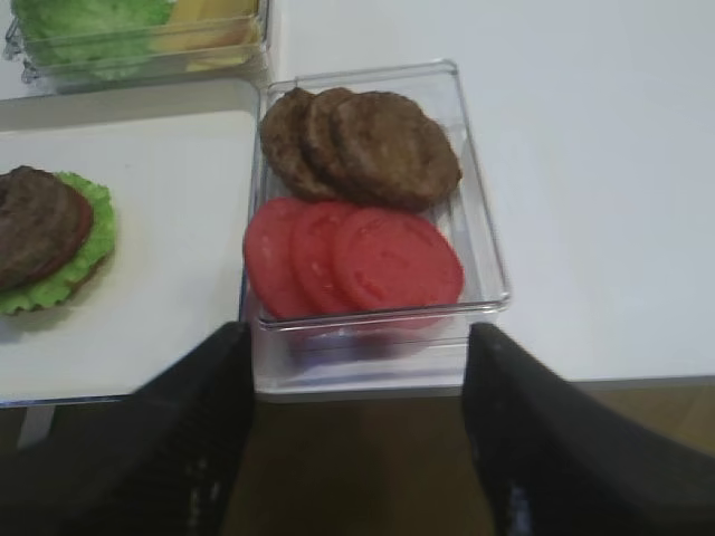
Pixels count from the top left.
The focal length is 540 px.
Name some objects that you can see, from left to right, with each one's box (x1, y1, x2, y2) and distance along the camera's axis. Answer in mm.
green lettuce leaf: [0, 172, 116, 315]; 353 mm
white cutting board: [0, 79, 259, 403]; 416 mm
brown burger patty: [0, 166, 79, 290]; 338 mm
clear plastic container: [4, 0, 271, 93]; 418 mm
green lettuce leaf: [11, 0, 173, 80]; 437 mm
red tomato slice: [22, 186, 94, 285]; 352 mm
red tomato slice: [244, 198, 316, 318]; 300 mm
clear plastic container: [244, 61, 511, 394]; 318 mm
brown burger patty: [260, 88, 341, 201]; 346 mm
red tomato slice: [290, 202, 359, 314]; 318 mm
brown burger patty: [302, 87, 354, 182]; 335 mm
brown burger patty: [331, 92, 461, 211]; 346 mm
red tomato slice: [333, 208, 464, 309]; 318 mm

